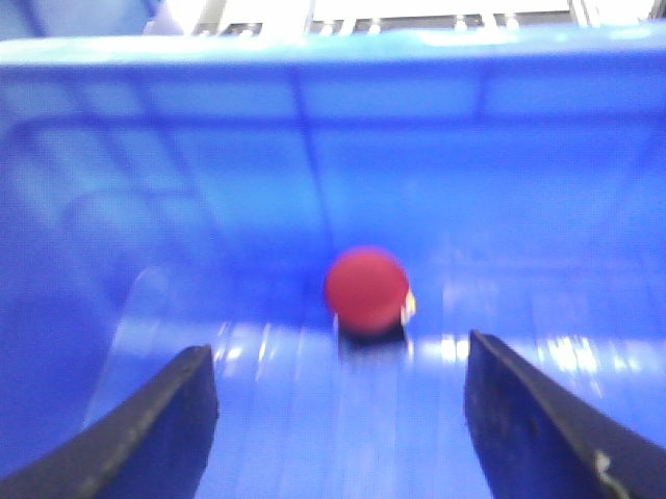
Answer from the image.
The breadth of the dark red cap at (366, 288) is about 3.6cm.
